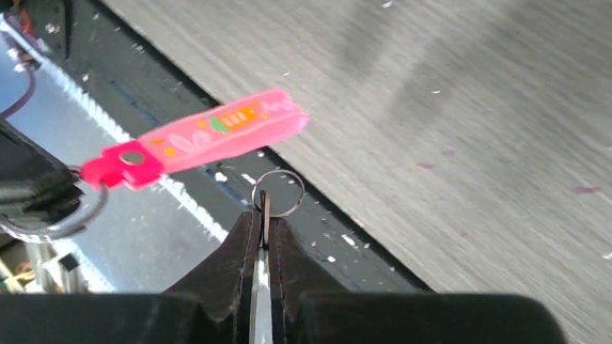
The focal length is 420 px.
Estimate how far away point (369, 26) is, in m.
0.21
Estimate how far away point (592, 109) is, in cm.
17.0
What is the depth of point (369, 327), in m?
0.03
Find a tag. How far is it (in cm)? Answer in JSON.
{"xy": [252, 123], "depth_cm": 16.0}
